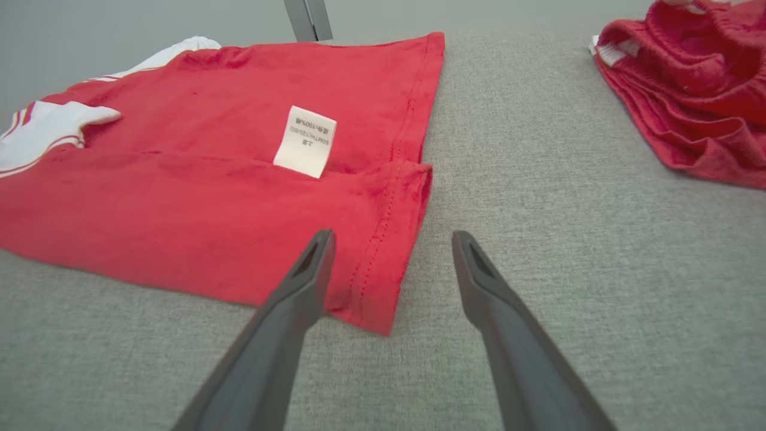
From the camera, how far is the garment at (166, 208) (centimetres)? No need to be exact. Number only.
16

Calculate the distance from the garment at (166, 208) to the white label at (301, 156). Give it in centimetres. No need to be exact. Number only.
8

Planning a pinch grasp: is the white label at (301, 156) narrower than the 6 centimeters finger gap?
Yep

